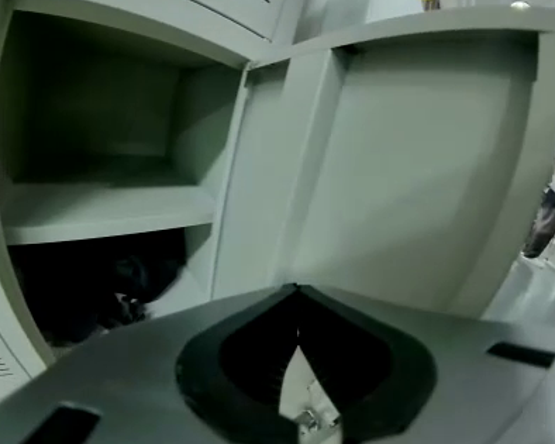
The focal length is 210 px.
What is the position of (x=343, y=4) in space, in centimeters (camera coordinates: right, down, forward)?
(10.0, -34.1, 21.9)

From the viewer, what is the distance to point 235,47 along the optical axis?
17.2 cm

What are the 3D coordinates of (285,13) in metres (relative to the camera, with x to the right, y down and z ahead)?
(0.004, -0.246, 0.179)

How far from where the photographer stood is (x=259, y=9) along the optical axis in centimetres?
15.9

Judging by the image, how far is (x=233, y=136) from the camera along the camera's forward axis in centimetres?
23.4

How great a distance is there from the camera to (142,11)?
0.104m

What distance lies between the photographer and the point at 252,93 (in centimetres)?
21.0

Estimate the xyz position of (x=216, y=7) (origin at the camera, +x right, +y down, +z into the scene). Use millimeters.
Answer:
(-64, -196, 135)

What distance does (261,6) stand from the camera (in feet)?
0.518

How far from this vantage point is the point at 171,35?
5.55 inches

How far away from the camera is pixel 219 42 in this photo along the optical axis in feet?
0.523

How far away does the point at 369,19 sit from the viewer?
206mm

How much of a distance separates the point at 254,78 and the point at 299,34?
0.616 feet
